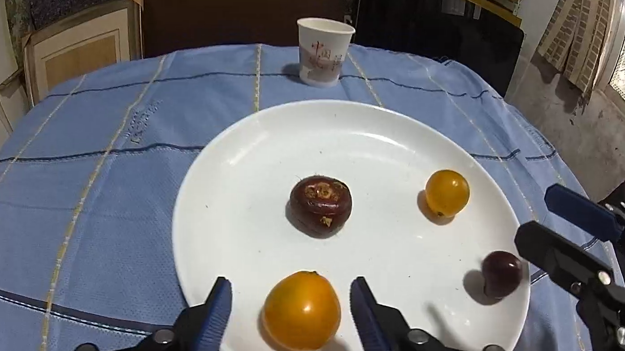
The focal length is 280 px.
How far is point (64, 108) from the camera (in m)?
0.28
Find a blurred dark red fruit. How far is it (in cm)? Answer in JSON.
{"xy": [501, 275], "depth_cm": 13.8}
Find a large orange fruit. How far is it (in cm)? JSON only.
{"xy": [302, 311], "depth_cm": 11.5}
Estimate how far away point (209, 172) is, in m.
0.18
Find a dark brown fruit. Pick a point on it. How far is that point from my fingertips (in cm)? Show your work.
Where the fingertips would meet: at (289, 287), depth ≈ 13.1 cm
Dark brown fruit: at (320, 206), depth ≈ 17.3 cm
Forward = object depth - fingertip depth = 17.3 - 13.1 = 4.2 cm
Right of the fingertips ≈ 1.9 cm
Down from the fingertips ≈ -4.1 cm
Total distance = sqrt(forward^2 + right^2 + down^2) = sqrt(4.2^2 + 1.9^2 + (-4.1)^2) = 6.2 cm
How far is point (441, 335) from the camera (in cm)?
14.6
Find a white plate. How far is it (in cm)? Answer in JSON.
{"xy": [339, 136], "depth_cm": 24.5}
